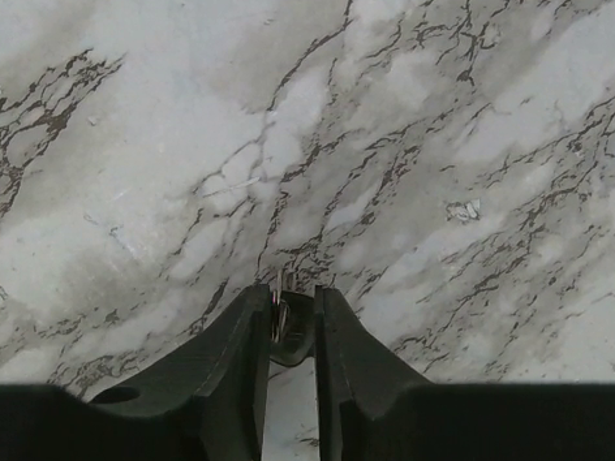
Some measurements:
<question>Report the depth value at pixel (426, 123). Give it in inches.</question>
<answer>6.3 in</answer>
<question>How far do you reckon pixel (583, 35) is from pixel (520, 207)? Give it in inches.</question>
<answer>2.3 in</answer>
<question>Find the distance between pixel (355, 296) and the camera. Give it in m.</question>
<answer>0.165 m</answer>
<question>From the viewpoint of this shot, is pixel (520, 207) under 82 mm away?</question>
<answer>no</answer>
